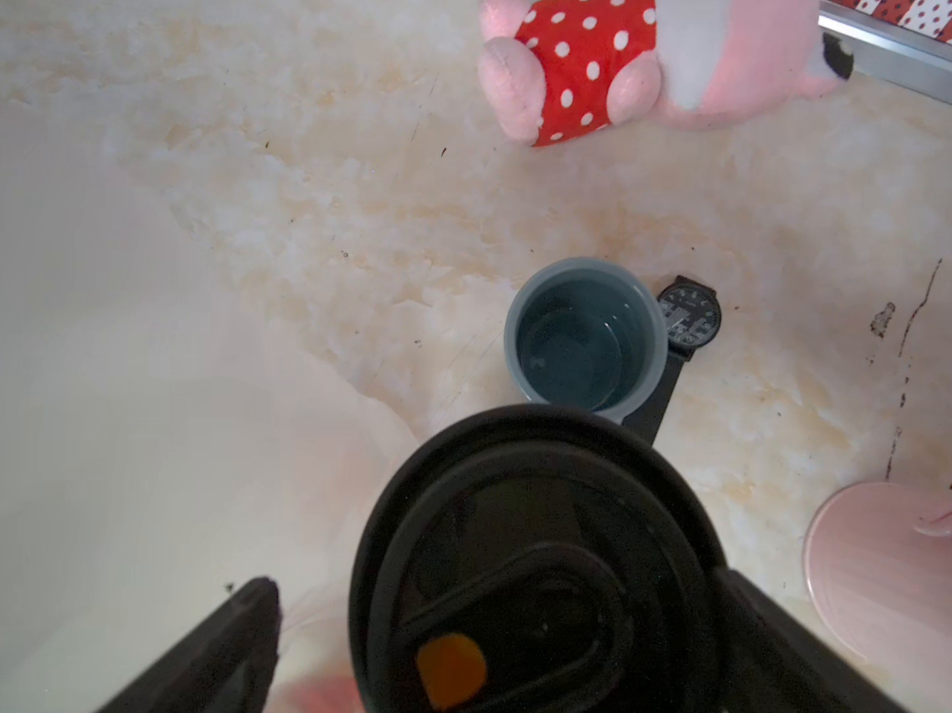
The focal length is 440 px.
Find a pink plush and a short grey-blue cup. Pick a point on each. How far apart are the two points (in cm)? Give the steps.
Pink plush: at (695, 52), depth ≈ 22.5 cm
Short grey-blue cup: at (586, 335), depth ≈ 26.8 cm
Offset across the image ≈ 14.1 cm
Depth offset = 26.8 − 22.5 = 4.3 cm
Straight-line distance = √(offset across the image² + depth offset²) = √(14.1² + 4.3²) = 14.7 cm
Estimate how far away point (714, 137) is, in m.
0.294
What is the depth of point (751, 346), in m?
0.273
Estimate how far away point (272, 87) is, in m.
0.323
